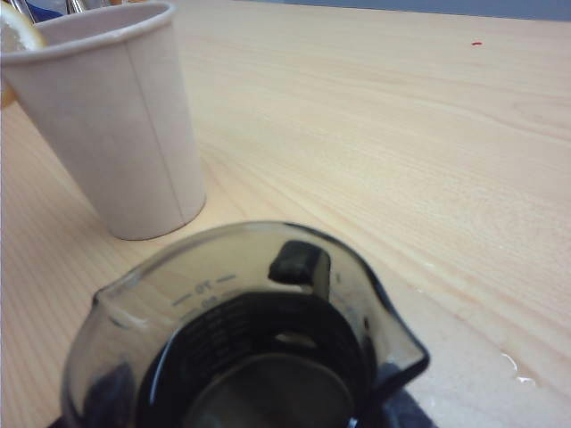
### how far apart point (490, 213) and point (145, 254)
Answer in centimetres.
about 15.7 cm

### Is the distance from the camera to point (542, 311) smaller than the distance from the camera to point (288, 50)?
yes

### How far is point (222, 56) from me, looking through this camera? Answer in centimetres.
about 44.5 cm

### I'd like to know which is nearer the camera: point (485, 77) or point (145, 254).
point (145, 254)

### Point (542, 311) from point (485, 77), distance? Answer in centimetres.
about 21.8 cm

### What's the range from the camera to point (50, 318)? Answer in centimetres.
about 16.5 cm

### What is the direct line distance between point (222, 56) and point (50, 318)? Answer in centimetres.
about 35.3 cm

